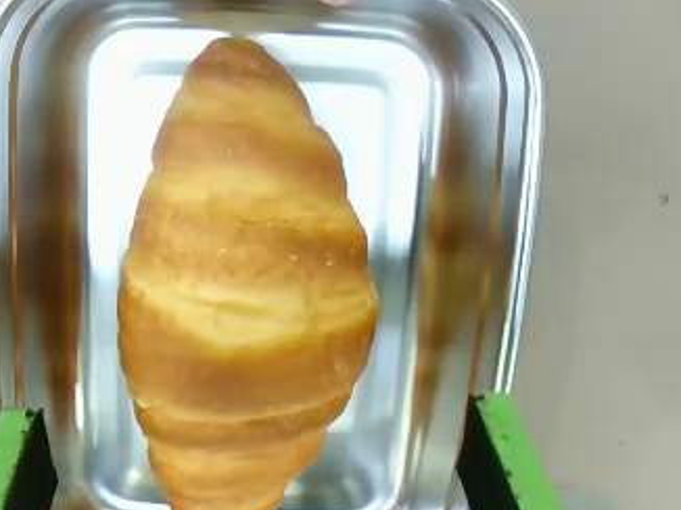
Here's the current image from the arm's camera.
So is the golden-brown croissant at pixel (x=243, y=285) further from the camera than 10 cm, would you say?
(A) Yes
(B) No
(A) Yes
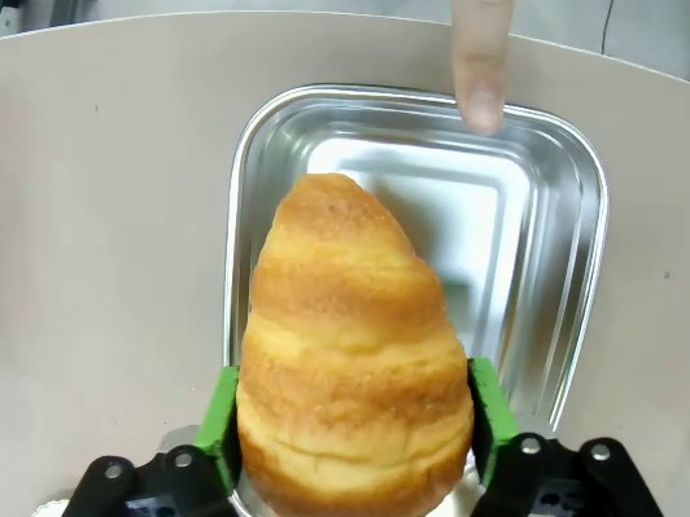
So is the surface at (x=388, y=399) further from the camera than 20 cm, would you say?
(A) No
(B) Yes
(A) No
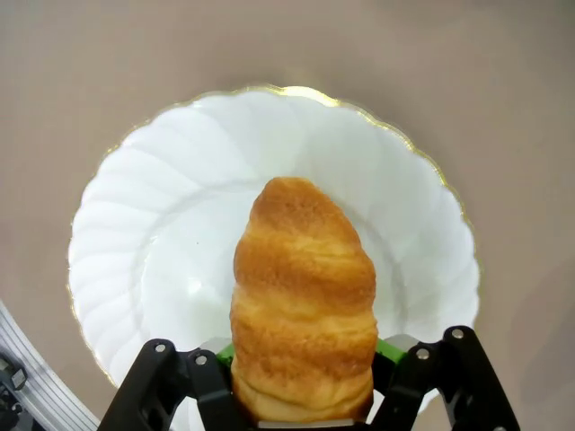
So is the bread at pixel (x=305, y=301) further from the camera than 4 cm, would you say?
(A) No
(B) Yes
(B) Yes
